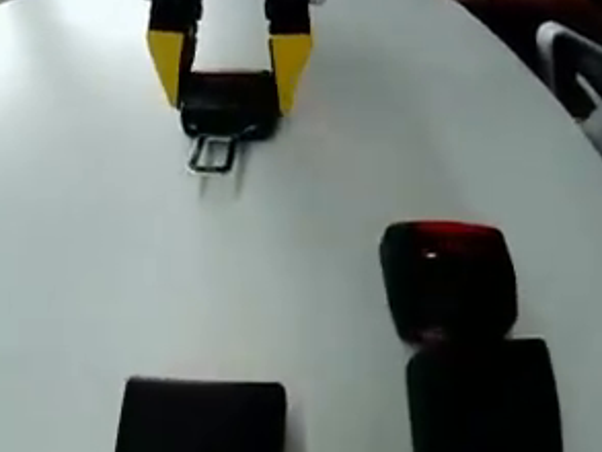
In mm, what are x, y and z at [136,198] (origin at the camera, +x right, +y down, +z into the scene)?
(-80, -16, 207)

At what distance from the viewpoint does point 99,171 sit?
0.221 meters

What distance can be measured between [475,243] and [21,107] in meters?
0.316

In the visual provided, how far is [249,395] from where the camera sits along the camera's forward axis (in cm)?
10.7

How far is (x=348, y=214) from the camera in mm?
205

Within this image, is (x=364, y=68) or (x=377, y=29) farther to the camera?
(x=377, y=29)

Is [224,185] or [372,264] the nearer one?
[372,264]

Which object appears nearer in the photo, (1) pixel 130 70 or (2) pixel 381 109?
(2) pixel 381 109

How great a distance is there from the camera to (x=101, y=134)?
0.806ft

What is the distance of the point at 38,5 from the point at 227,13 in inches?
13.58

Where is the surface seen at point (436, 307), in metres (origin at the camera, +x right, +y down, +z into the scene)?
(0.050, 0.026, 0.151)

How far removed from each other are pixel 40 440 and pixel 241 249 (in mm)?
115

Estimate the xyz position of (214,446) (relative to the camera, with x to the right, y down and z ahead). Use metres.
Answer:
(-0.020, 0.055, 0.097)

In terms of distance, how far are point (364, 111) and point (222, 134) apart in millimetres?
91

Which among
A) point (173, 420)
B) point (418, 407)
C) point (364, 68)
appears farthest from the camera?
point (364, 68)

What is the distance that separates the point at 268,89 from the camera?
0.233m

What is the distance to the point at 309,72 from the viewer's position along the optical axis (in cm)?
29.4

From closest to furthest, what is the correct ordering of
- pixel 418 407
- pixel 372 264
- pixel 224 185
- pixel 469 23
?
pixel 418 407 < pixel 372 264 < pixel 224 185 < pixel 469 23

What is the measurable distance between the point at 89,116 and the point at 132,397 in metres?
0.219

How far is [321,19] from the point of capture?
1.216ft

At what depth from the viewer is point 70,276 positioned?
0.571ft

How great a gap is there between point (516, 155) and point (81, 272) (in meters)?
0.259

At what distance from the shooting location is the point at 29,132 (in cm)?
25.4
